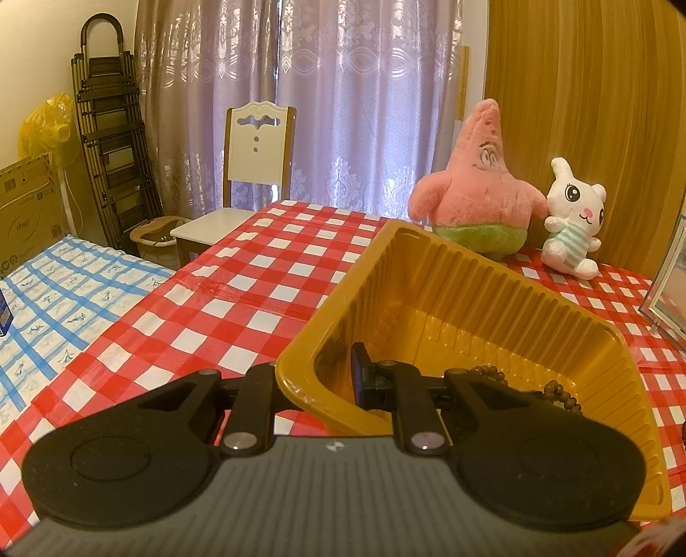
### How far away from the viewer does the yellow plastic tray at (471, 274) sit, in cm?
25.8

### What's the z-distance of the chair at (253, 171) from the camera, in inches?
55.8

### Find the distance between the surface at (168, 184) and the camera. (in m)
1.768

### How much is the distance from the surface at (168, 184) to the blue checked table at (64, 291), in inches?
48.3

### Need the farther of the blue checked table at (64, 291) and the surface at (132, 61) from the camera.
surface at (132, 61)

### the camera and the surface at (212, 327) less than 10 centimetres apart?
No

